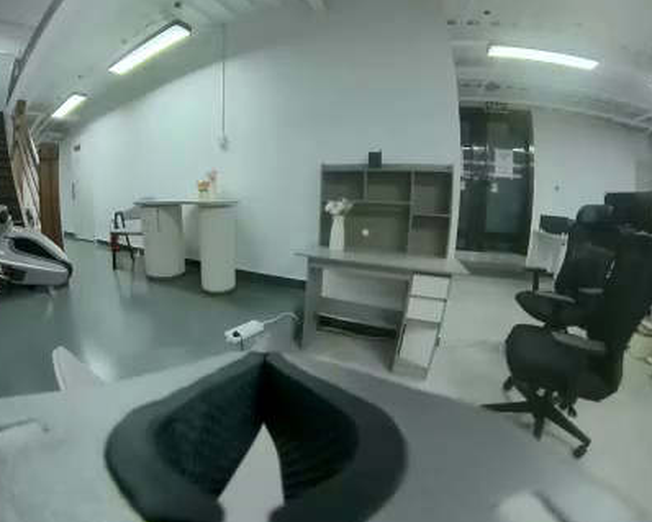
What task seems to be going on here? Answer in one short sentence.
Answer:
No clear task can be made out from this view.
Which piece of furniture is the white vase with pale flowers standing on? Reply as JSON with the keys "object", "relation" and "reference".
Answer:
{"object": "white vase with pale flowers", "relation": "on", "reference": "grey desk with shelves"}
Nearer to camera: the power strip seen at (246, 331), or point (461, 94)? Tell me briefly.
Answer:
Going with the power strip seen at (246, 331).
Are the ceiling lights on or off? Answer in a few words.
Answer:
They are on.
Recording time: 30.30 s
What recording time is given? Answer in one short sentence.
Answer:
The recording time given is 30.30 s.
